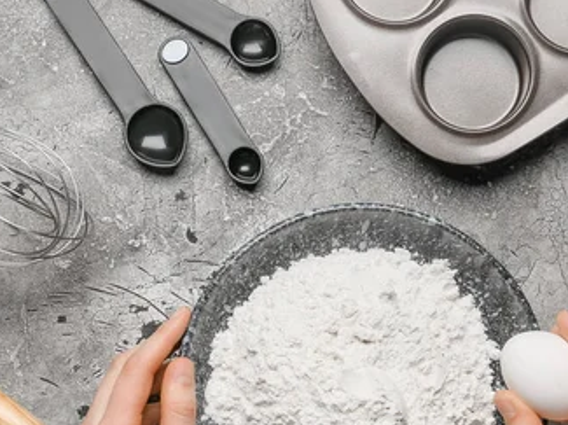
1. Looking at this photo, what's the depth of the white flour at 353,394? Spell it out.
eighty centimetres
2. From the camera's point of view, is the metal measuring spoon at 212,112 more than 70 centimetres away? (yes/no)
yes
3. Estimate how far the metal measuring spoon at 212,112 lies from the muffin tin cup at 479,67 in the physical scene. Spell it out.
sixteen centimetres
